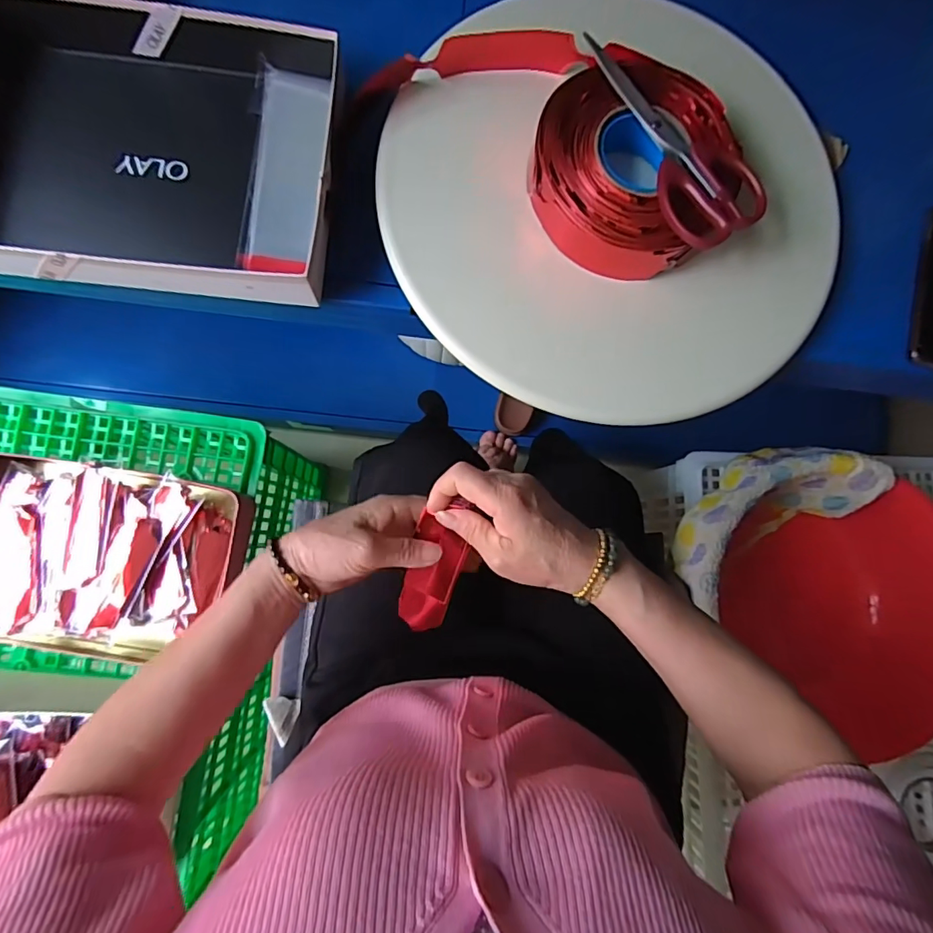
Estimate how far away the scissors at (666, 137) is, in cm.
39.7
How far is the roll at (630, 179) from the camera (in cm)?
41.6
